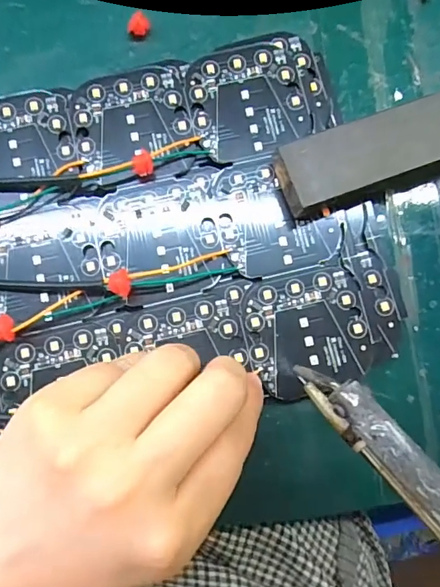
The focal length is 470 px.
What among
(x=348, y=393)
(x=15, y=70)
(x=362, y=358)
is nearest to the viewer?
(x=348, y=393)

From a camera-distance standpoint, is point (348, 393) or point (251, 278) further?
point (251, 278)

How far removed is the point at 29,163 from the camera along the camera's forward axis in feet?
0.70

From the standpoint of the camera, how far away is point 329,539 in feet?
1.11

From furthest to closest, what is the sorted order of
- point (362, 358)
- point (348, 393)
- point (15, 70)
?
point (15, 70), point (362, 358), point (348, 393)

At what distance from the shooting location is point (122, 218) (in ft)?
0.70

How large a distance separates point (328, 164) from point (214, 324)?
0.276 feet

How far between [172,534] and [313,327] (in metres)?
0.11

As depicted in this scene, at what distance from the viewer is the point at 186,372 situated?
0.16 m

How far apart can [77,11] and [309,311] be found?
187mm

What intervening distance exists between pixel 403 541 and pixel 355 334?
85.8cm

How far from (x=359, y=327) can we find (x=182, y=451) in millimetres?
105

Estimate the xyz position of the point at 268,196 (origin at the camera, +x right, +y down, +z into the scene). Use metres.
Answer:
(0.022, -0.044, 0.216)

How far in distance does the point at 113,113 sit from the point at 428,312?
17.4 cm

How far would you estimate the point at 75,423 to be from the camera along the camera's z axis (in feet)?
0.46

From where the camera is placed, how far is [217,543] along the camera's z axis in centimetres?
30.8

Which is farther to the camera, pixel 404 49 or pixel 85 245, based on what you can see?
pixel 404 49

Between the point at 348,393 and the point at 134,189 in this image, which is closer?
the point at 348,393

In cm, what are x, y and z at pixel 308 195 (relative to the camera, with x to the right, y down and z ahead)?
(3.7, -4.1, 19.7)

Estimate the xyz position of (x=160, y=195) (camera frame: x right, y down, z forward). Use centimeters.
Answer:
(-2.7, -4.5, 21.5)

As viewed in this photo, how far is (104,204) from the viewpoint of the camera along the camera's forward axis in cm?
21.3

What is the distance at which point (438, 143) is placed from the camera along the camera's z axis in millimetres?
205

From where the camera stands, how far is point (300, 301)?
0.690 ft
